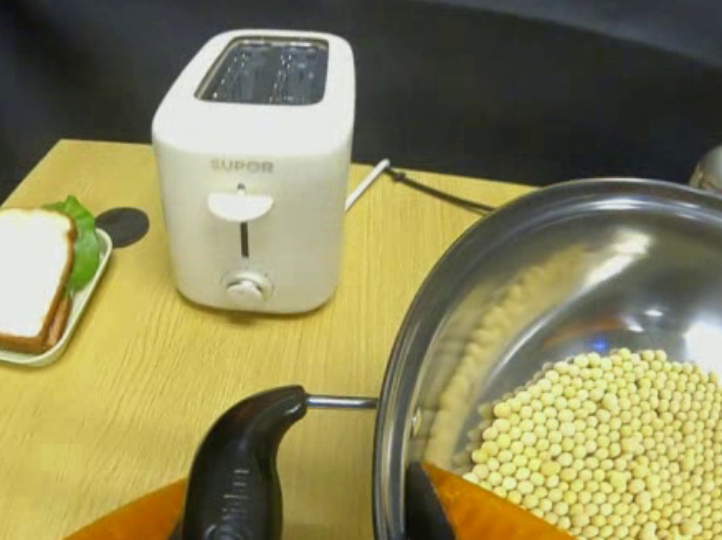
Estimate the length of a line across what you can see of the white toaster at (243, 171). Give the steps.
Actual size ≈ 11.1 cm
Edges: (155, 167), (348, 176)
Apparent size = √((348 − 155)² + (176 − 167)²) = 193 px
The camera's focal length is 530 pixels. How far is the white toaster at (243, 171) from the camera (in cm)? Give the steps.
Depth = focal length × actual size ÷ apparent size = 530 × 11.1 ÷ 193 = 30.5 cm
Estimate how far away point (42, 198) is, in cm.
45.4
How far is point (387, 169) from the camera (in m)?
0.53
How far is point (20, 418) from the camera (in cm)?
28.0
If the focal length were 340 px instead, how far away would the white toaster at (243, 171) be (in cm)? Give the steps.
Depth = focal length × actual size ÷ apparent size = 340 × 11.1 ÷ 193 = 19.6 cm
